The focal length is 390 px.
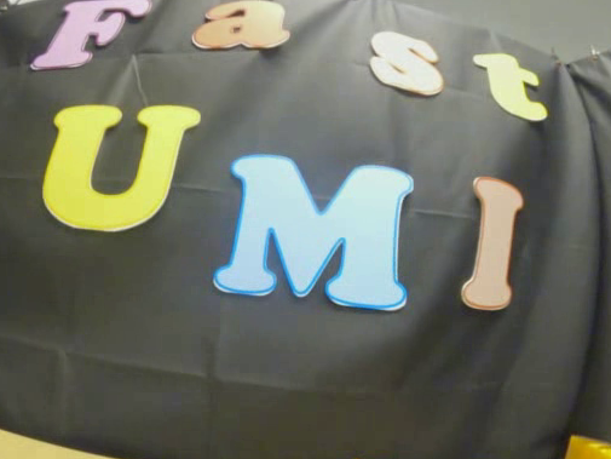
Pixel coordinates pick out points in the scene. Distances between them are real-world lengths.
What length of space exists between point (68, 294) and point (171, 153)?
1.379 ft

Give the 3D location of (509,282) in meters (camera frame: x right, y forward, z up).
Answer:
(0.528, 0.890, -0.129)

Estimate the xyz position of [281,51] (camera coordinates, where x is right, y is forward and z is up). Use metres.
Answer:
(-0.047, 0.922, 0.536)

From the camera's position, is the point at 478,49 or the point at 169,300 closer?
the point at 169,300

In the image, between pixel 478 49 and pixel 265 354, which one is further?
pixel 478 49

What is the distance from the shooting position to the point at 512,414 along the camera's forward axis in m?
0.806

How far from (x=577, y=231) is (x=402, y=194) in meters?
0.593

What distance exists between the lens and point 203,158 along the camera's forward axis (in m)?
0.823

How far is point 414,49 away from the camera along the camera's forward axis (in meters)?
1.003

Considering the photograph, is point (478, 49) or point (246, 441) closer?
point (246, 441)

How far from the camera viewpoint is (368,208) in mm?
854

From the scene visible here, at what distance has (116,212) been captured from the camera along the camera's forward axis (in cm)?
77.3

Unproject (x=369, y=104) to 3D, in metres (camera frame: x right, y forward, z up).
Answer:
(0.166, 0.933, 0.363)

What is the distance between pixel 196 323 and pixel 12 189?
58.7 cm

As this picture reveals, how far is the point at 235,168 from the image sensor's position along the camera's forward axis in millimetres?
822

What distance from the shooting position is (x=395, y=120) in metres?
0.929

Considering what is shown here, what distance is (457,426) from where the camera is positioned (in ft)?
2.602

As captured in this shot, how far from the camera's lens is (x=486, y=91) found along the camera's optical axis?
996mm

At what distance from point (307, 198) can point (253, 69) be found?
1.345 ft

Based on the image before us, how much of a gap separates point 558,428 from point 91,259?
1.345 meters

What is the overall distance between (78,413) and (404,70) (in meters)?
1.283
